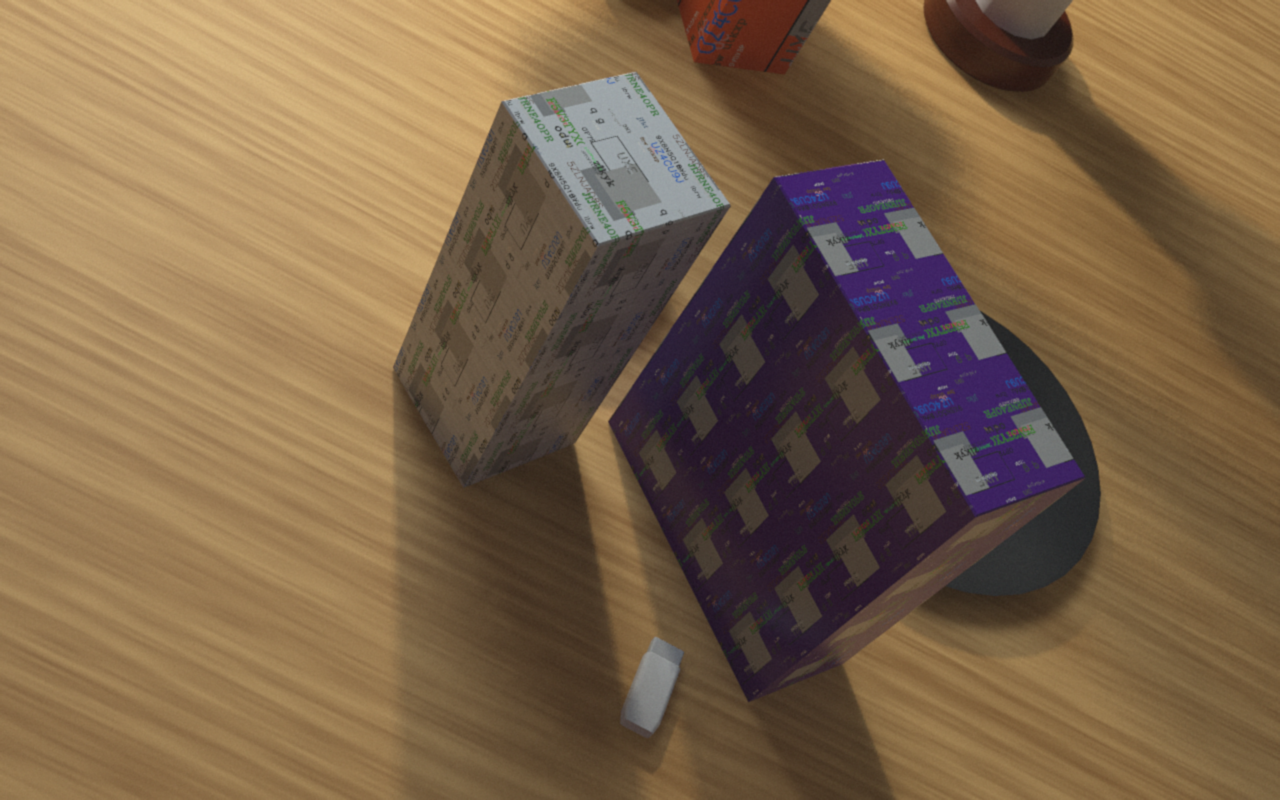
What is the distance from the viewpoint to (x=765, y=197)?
59.3cm

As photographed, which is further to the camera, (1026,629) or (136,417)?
(1026,629)

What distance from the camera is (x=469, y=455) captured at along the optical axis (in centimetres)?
67.8

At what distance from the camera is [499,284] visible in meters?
0.604

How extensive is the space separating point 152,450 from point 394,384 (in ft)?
0.413

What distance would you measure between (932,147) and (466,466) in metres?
0.467

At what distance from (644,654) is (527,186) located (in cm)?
24.7

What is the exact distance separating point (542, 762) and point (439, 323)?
8.34 inches

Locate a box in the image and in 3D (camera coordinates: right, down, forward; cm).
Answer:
(553,271), at (-3.6, -5.3, 56.6)

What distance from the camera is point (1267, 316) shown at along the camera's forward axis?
1.018 meters

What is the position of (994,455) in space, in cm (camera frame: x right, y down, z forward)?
(14.1, 2.2, 54.6)

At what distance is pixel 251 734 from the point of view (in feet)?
1.948

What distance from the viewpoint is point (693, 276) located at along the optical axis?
2.719 feet

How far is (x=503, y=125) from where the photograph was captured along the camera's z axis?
56.2 cm

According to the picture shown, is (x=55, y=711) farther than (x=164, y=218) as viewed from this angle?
No

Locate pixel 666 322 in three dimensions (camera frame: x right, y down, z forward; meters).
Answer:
(0.015, -0.045, 0.802)

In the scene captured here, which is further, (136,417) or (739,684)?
(739,684)

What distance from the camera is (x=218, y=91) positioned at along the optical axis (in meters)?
0.770
